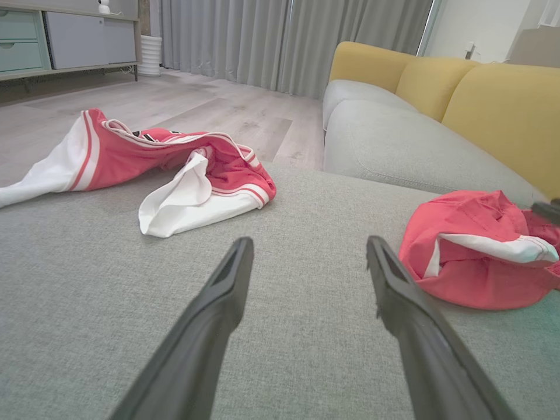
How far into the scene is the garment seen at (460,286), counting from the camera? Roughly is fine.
228 mm

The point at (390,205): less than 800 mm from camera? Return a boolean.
true

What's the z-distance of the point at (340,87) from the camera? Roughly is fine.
2089 mm

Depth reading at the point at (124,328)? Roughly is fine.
194 mm

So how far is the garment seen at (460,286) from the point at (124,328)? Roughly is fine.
262 mm

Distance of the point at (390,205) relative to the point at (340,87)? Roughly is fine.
1948 mm

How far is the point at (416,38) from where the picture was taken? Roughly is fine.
3169 mm

